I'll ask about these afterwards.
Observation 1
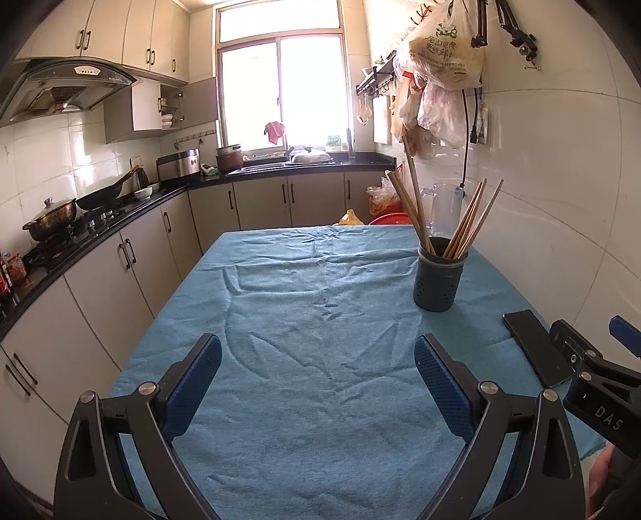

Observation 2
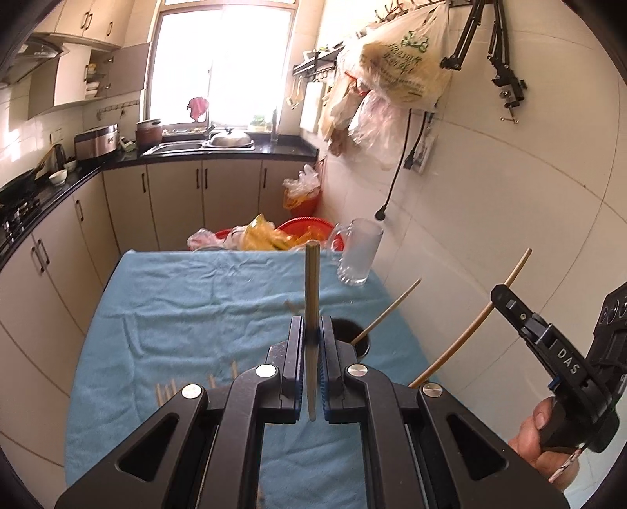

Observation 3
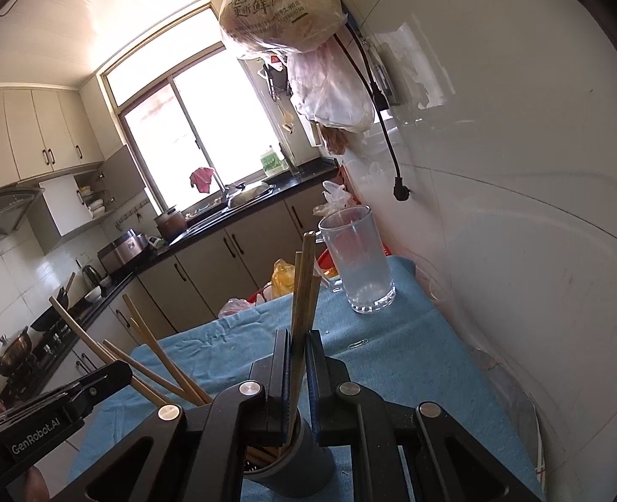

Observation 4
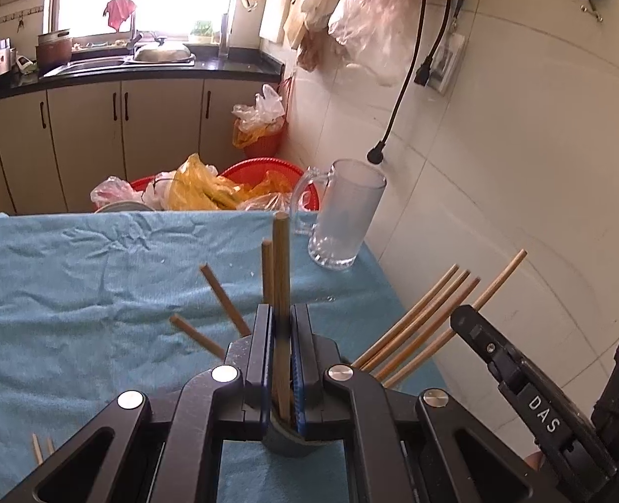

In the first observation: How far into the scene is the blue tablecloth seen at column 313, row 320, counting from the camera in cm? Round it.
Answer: about 37 cm
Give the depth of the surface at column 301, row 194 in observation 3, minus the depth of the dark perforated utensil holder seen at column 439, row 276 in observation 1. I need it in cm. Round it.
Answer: 104 cm
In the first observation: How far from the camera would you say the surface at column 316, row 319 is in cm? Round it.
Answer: about 37 cm
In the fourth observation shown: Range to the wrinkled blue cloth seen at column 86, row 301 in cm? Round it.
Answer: about 31 cm
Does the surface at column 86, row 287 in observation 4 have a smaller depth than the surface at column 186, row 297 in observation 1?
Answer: yes
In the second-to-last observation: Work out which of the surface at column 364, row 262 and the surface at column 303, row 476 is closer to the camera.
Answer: the surface at column 303, row 476
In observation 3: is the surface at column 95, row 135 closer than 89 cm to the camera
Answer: no
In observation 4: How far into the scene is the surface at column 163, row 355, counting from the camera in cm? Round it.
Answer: about 30 cm
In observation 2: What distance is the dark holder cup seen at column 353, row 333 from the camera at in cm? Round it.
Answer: about 37 cm
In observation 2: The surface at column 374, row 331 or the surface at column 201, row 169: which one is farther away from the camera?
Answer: the surface at column 201, row 169
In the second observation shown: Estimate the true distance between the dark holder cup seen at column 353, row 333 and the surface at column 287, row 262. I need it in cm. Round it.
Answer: about 31 cm
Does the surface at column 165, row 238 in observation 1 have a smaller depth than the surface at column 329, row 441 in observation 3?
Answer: no
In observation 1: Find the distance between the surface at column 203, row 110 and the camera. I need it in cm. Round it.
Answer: about 167 cm
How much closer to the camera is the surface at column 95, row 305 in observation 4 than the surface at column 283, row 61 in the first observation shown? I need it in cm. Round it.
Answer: 127 cm
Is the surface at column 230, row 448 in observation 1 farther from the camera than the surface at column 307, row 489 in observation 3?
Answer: yes
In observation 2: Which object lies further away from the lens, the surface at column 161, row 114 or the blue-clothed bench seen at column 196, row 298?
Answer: the surface at column 161, row 114
